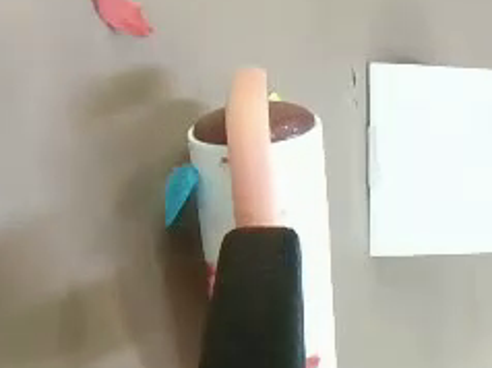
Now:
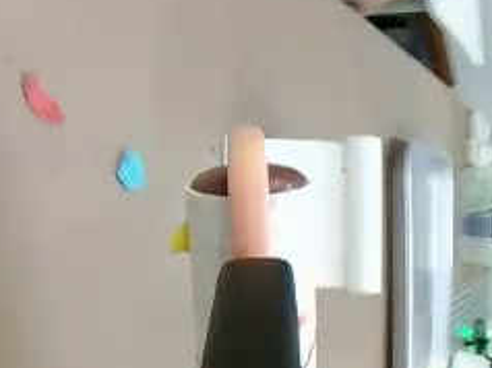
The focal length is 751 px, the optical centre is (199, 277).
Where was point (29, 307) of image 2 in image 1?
[106, 290]
